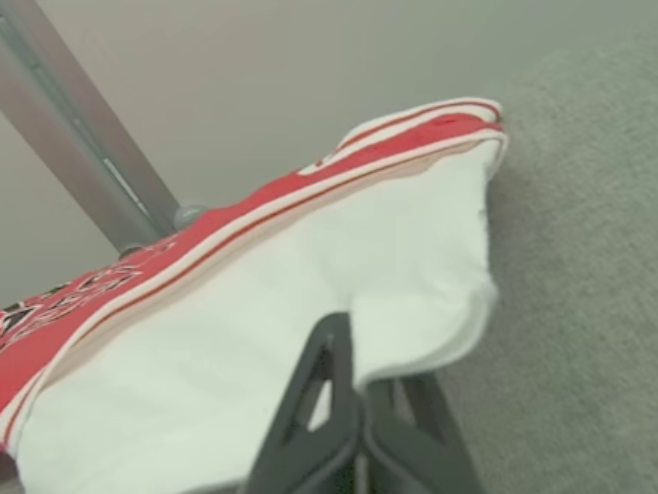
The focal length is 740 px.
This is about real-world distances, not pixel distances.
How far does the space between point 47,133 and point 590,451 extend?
493 mm

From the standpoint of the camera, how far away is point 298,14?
0.52m

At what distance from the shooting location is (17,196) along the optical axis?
0.57 metres

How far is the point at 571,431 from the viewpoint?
0.493 feet

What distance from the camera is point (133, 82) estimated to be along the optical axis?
1.761 feet

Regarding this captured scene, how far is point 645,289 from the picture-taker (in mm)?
172

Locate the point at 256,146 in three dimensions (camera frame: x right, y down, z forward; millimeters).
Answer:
(-56, -76, 573)

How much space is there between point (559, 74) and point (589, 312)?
0.13 metres

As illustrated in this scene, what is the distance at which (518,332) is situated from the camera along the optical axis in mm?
177

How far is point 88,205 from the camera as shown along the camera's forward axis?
1.909ft

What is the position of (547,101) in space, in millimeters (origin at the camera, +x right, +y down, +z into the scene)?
(77, -51, 264)

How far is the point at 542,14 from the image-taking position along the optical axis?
1.762ft

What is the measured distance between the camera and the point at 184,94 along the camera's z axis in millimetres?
545

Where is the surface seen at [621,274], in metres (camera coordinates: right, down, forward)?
(0.071, 0.007, 0.179)

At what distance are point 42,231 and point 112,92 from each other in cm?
13.2
